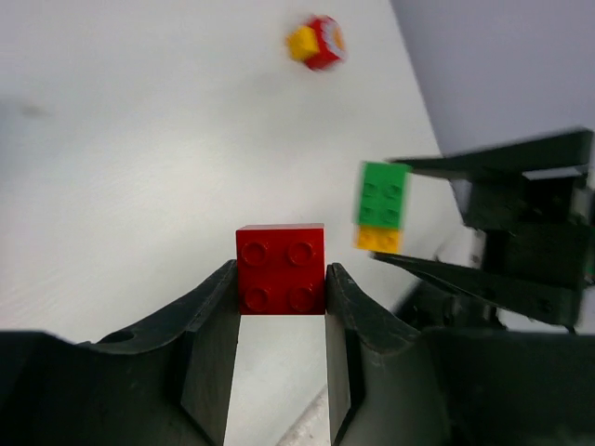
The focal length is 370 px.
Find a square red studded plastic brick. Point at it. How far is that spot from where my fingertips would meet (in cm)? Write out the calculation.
Where the fingertips would meet: pixel (280, 270), depth ≈ 14.9 cm
Square red studded plastic brick: pixel (282, 265), depth ≈ 12.3 cm
Forward = object depth - fingertip depth = 12.3 - 14.9 = -2.6 cm
Right of the fingertips ≈ 0.2 cm
Down from the fingertips ≈ -0.5 cm
Total distance = sqrt(forward^2 + right^2 + down^2) = sqrt((-2.6)^2 + 0.2^2 + (-0.5)^2) = 2.7 cm
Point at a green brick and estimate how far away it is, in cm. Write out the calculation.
Pixel: (383, 186)
Edge pixels: (378, 227), (387, 163)
Apparent span = sqrt((387 - 378)^2 + (227 - 163)^2) = 65 px
Physical span ≈ 4.3 cm
Distance from the camera = focal length * physical span / apparent span = 370 * 4.3 / 65 = 24.5 cm
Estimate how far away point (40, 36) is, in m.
0.31
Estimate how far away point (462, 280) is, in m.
0.24
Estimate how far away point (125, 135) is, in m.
0.35
